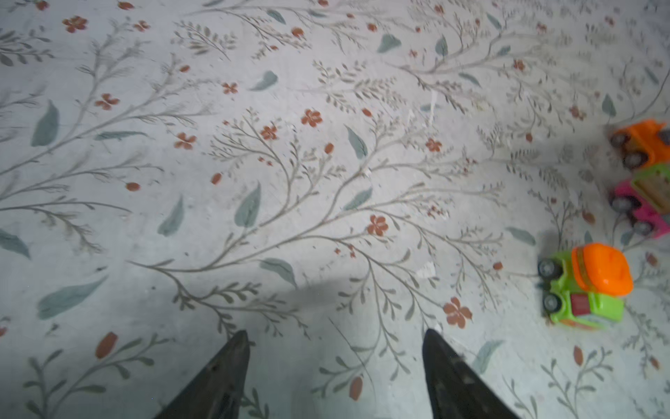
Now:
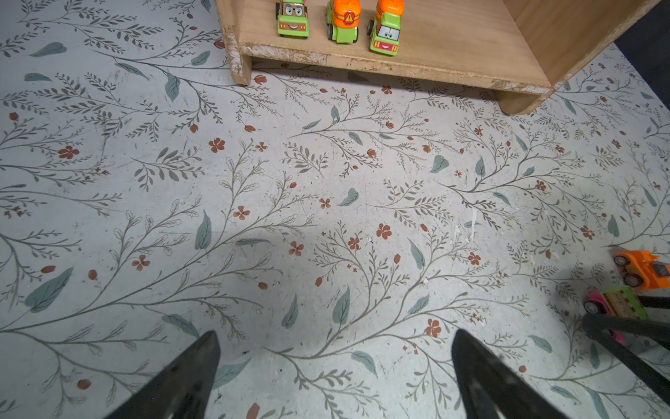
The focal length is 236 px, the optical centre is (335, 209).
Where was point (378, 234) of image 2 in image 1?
[303, 121]
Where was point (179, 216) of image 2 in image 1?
[11, 107]
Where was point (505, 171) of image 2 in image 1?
[473, 51]
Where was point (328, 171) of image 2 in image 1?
[235, 52]
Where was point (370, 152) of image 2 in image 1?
[295, 31]
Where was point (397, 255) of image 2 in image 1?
[329, 144]
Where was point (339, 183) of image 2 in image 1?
[251, 65]
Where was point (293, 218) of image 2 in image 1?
[183, 106]
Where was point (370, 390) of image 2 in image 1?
[286, 304]
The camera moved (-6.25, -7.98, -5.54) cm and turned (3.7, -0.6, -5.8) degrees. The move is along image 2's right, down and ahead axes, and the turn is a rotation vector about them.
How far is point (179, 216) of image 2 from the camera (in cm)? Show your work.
Same point in image 1: (11, 107)
Lens distortion: small
With the camera's turn undone = (11, 107) rotated by (-3.7, 0.6, 5.8) degrees = (38, 95)
Disparity in x = 38 − 179 = -141 px
Pixels from centre = 38 − 335 = -297 px
Depth = (focal length × move right − pixels from centre × move ahead) / disparity = (236 × (-6.25) − (-297) × (-5.54)) / (-141) = (-1475 − 1645.38) / (-141) = -3120.38 / (-141) = 22.1 cm
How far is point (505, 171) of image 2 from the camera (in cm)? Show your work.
Same point in image 1: (473, 51)
Lens distortion: small, but non-square pixels can throw off triangulation
Depth by eye ≈ 31.7 cm
